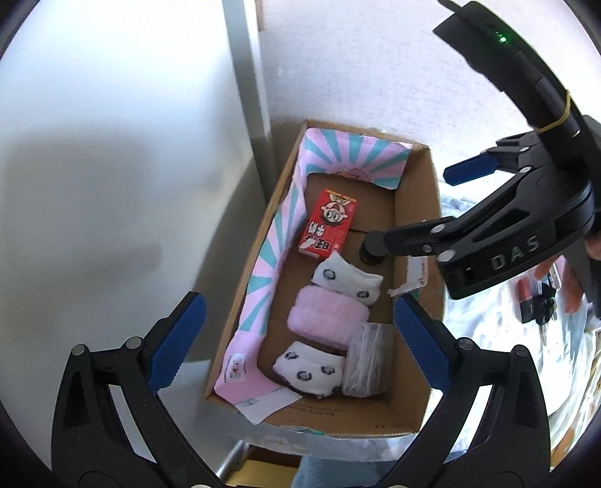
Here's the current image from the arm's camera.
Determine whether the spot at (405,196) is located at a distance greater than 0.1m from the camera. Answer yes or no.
yes
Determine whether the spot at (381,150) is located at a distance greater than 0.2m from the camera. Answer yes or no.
yes
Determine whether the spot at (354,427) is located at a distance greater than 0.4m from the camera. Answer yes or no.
no
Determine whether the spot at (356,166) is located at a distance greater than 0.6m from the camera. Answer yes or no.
no
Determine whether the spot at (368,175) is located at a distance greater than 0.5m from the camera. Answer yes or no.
no
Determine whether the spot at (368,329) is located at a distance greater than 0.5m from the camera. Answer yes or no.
no
